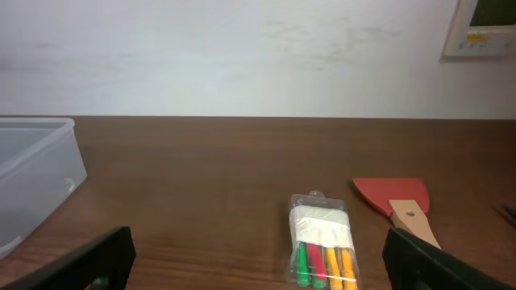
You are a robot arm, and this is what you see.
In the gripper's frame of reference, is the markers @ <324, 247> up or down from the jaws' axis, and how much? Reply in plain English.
Go 0.130 m down.

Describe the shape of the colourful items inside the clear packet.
Long, thin sticks

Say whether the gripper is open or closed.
The gripper is open.

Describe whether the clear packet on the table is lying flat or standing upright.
The clear packet is lying flat on the table.

